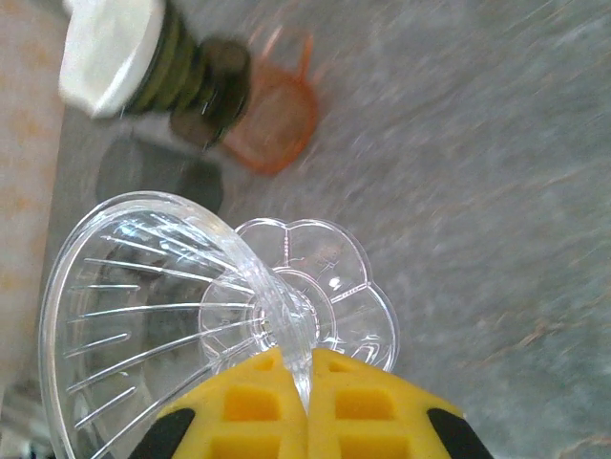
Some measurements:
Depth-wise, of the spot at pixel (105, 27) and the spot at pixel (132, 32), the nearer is the spot at pixel (132, 32).
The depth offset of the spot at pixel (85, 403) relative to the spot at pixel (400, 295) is -14.3 centimetres.
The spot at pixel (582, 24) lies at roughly 24.3 centimetres from the camera.
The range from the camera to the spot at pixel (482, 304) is 25.3 centimetres.
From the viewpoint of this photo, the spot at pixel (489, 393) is 24.3 centimetres away.
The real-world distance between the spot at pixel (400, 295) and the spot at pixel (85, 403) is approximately 21.2 centimetres.
